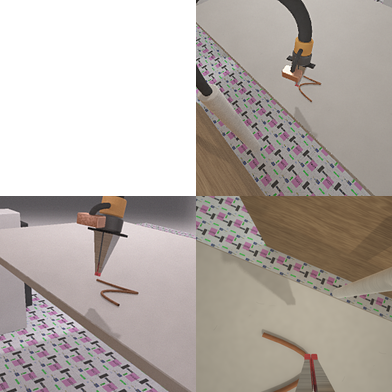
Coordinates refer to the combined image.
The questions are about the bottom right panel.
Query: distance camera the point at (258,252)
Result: 1103 mm
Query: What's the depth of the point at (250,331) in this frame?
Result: 193 mm
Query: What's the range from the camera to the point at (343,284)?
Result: 1045 mm
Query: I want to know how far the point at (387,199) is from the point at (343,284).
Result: 778 mm
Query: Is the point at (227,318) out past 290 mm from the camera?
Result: No
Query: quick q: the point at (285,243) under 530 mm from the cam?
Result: No
